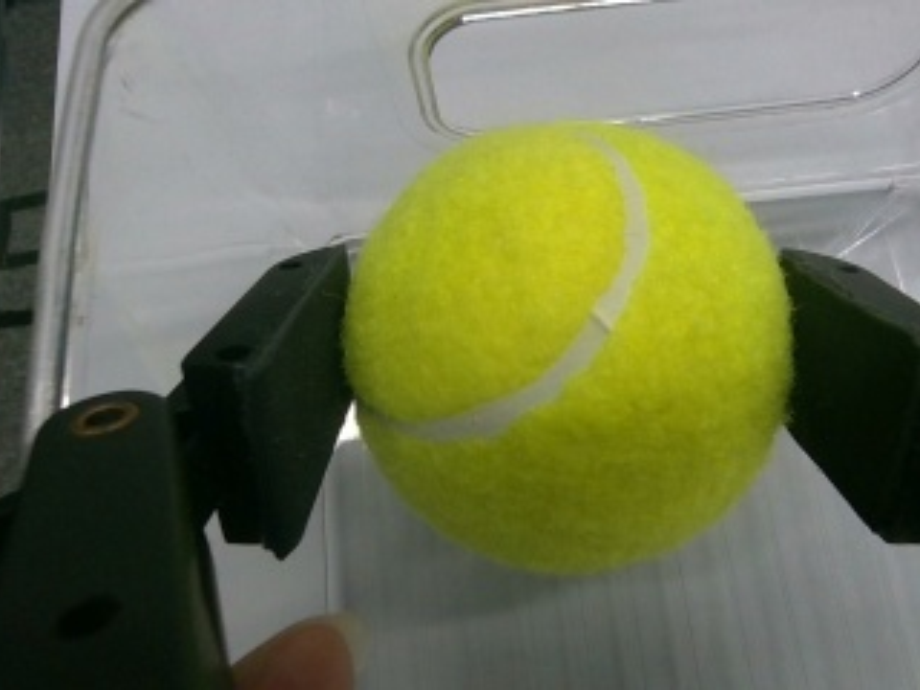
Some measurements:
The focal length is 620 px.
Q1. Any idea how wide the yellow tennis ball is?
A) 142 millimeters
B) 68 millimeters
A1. B)

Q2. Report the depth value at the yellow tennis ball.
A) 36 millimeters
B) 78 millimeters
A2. B)

